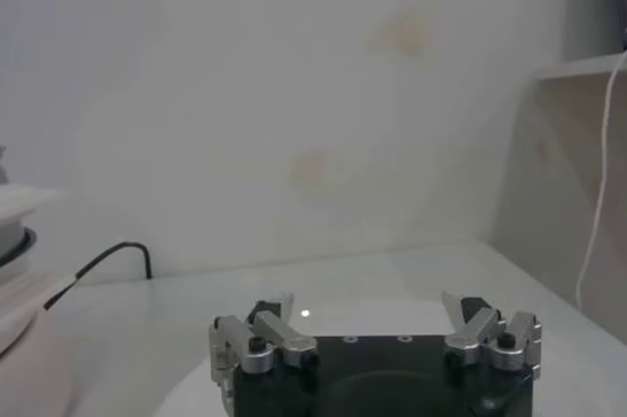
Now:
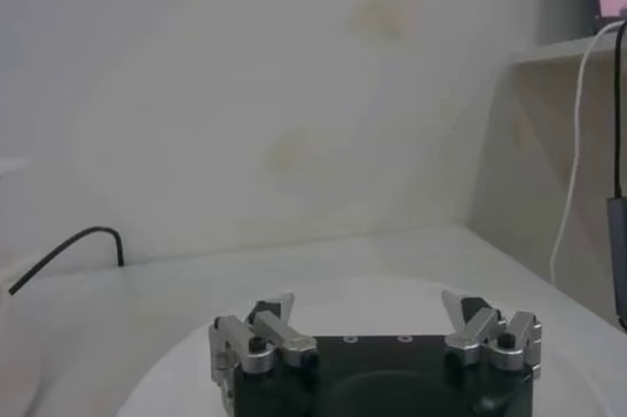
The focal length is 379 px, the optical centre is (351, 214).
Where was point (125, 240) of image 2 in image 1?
[153, 254]
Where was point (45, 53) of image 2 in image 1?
[84, 78]
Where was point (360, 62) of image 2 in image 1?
[382, 81]
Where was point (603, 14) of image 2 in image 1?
out of view
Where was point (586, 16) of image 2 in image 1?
[615, 29]
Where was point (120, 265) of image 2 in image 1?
[148, 278]
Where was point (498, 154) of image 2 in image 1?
[522, 171]
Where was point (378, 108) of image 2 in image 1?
[400, 126]
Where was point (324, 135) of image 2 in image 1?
[346, 154]
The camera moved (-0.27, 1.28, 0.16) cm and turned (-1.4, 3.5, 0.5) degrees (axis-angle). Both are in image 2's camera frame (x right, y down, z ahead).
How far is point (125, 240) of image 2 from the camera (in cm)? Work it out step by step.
In image 1: (153, 254)
Lens distortion: small
With the camera's turn undone = (153, 254) rotated by (1.4, -3.5, -0.5) degrees = (123, 248)
Disparity in y = 248 - 240 = 8 px, too small to triangulate
Estimated depth ≈ 53.5 cm
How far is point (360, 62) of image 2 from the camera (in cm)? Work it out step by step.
In image 1: (382, 81)
Lens distortion: small
With the camera's turn undone = (382, 81) rotated by (1.4, -3.5, -0.5) degrees = (358, 71)
Disparity in y = 71 - 62 = 9 px, too small to triangulate
Estimated depth ≈ 53.1 cm
